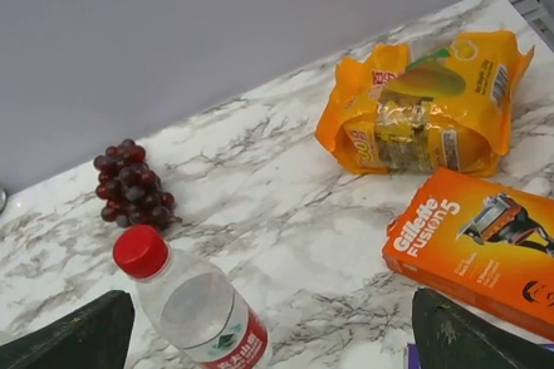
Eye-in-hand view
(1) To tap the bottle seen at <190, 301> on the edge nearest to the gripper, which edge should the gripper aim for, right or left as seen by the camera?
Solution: Right.
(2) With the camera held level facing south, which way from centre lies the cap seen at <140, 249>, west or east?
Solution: East.
